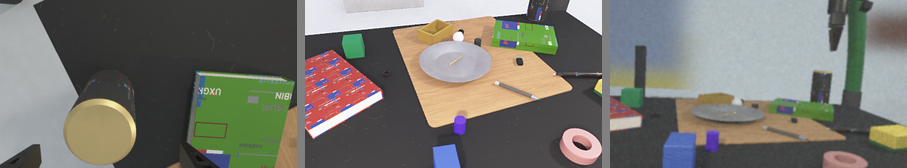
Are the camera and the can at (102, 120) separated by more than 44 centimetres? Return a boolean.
False

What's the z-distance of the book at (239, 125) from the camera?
About 33.5 centimetres.

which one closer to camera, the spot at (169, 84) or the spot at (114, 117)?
The spot at (114, 117).

